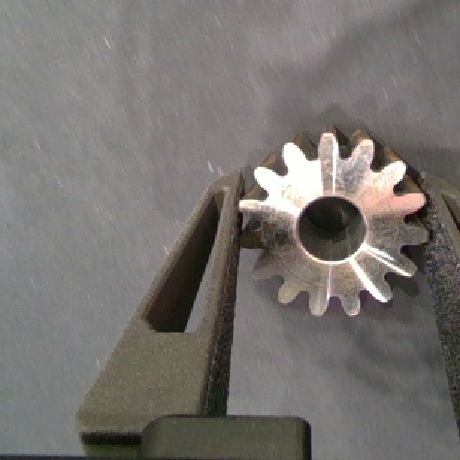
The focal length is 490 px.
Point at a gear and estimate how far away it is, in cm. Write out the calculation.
Position in the image: (336, 232)
Opposite edges: (319, 144), (356, 313)
Apparent size = sqrt((356 - 319)^2 + (313 - 144)^2) = 173 px
Real size: about 4.2 cm
Distance from the camera = focal length * real size / apparent size = 490 * 4.2 / 173 = 11.9 cm
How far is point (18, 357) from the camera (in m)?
0.15
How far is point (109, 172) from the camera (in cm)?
13.6
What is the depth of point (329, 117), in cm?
12.6
